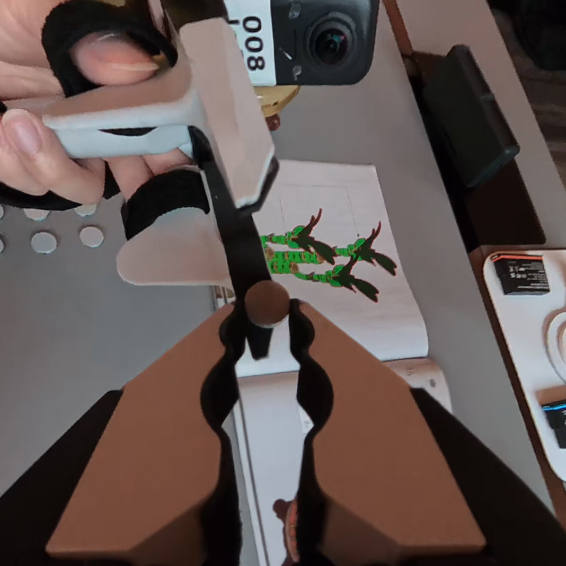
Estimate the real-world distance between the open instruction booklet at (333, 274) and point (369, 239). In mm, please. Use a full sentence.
As the crow flies, the open instruction booklet at (333, 274) to point (369, 239) is 58 mm.

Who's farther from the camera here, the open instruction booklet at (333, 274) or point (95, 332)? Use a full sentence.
From the camera's viewpoint, the farther of the open instruction booklet at (333, 274) and point (95, 332) is the open instruction booklet at (333, 274).

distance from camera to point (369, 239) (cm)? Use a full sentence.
Point (369, 239) sits 40.0 cm from the camera.

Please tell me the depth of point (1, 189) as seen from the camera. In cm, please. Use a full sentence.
Point (1, 189) has a depth from the camera of 18.3 cm.

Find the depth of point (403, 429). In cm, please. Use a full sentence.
The camera sees point (403, 429) at a depth of 8.2 cm.

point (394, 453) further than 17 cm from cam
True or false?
false

